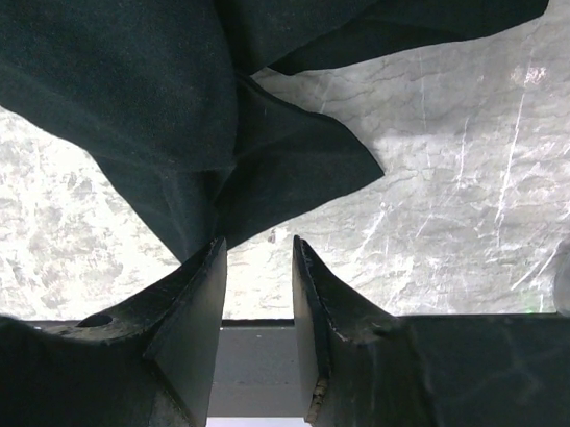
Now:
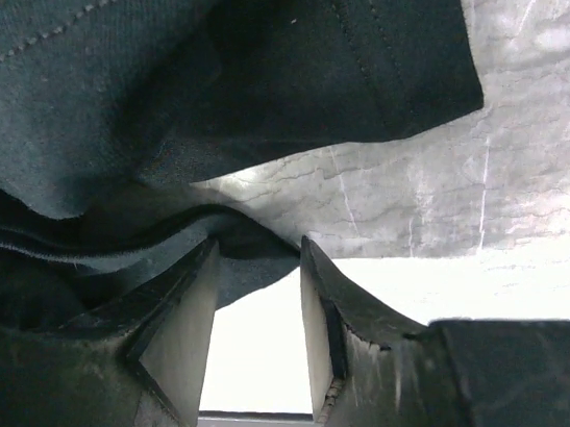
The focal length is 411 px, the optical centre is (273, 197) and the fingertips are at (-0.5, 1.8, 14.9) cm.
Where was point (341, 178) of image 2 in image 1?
[422, 80]
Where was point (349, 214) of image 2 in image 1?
[423, 112]
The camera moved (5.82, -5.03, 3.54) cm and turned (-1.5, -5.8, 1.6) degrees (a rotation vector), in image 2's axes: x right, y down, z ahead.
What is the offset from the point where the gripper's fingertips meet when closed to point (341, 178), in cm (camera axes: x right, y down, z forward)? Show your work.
Match in image 1: (422, 80)
Lens distortion: small
Without the rotation = (422, 80) rotated by (1.5, 5.8, -1.6) degrees = (469, 58)
Shift in x = 469 − 341 = 128 px
Pixels from centre = 469 − 273 = 196 px
Depth = (focal length × move right − pixels from centre × move ahead) ÷ shift = (411 × 5.82 − 196 × 3.54) ÷ 128 = (2392.02 − 693.84) ÷ 128 = 1698.18 ÷ 128 = 13.3 cm
Right of the camera = (x − centre x) × depth ÷ focal length = (341 − 273) × 13.3 ÷ 411 = 2.2 cm
Down from the camera = (y − centre y) × depth ÷ focal length = (178 − 197) × 13.3 ÷ 411 = -0.6 cm
From the fingertips = (right, down, depth) − fingertips = (2.2, -0.6, 13.3) − (-0.5, 1.8, 14.9) = (2.7, -2.4, -1.6) cm
Between the fingers? no
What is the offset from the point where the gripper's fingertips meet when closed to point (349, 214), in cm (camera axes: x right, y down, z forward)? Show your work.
Match in image 1: (423, 112)
Lens distortion: small
Without the rotation = (423, 112) rotated by (1.5, 5.8, -1.6) degrees = (470, 92)
Shift in y = 92 − 214 = -122 px
Pixels from centre = 92 − 197 = -105 px
Depth = (focal length × move down − pixels from centre × move ahead) ÷ shift = (411 × (-5.03) − (-105) × 3.54) ÷ (-122) = (-2067.33 − (-371.7)) ÷ (-122) = -1695.63 ÷ (-122) = 13.9 cm
Right of the camera = (x − centre x) × depth ÷ focal length = (349 − 273) × 13.9 ÷ 411 = 2.6 cm
Down from the camera = (y − centre y) × depth ÷ focal length = (214 − 197) × 13.9 ÷ 411 = 0.6 cm
From the fingertips = (right, down, depth) − fingertips = (2.6, 0.6, 13.9) − (-0.5, 1.8, 14.9) = (3.1, -1.2, -1.0) cm
Between the fingers? maybe
